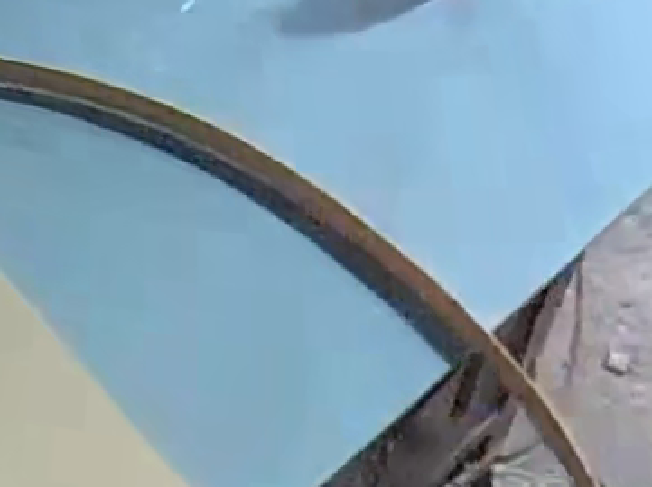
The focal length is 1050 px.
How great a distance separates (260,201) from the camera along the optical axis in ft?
2.091

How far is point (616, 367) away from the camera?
154.8 cm

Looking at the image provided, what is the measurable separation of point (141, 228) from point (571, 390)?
40.60 inches

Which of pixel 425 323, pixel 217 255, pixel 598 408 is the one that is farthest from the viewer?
pixel 598 408

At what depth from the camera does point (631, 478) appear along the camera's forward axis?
4.776 feet

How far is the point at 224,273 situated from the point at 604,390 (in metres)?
1.032

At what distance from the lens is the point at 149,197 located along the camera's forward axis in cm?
62.8

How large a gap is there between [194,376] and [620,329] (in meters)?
1.081

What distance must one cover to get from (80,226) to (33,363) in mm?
102

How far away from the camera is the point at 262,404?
2.052 ft

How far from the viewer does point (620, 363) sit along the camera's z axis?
1549mm

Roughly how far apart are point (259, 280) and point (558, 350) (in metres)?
1.024

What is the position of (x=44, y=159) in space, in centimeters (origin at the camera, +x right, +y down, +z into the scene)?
(-17.5, -5.2, 64.0)

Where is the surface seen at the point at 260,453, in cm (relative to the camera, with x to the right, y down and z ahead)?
(-3.9, 12.4, 62.4)

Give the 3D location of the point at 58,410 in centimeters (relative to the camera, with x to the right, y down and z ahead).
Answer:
(-17.3, 10.8, 67.6)

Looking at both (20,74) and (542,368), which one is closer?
(20,74)

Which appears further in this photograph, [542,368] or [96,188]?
[542,368]

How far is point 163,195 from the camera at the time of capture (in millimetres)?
624

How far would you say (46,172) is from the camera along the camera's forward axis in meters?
0.641

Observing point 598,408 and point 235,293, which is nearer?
point 235,293

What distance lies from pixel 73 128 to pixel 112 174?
4.1 centimetres

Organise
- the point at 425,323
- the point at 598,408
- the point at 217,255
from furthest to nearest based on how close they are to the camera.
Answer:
1. the point at 598,408
2. the point at 217,255
3. the point at 425,323

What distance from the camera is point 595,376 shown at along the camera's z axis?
5.052 ft
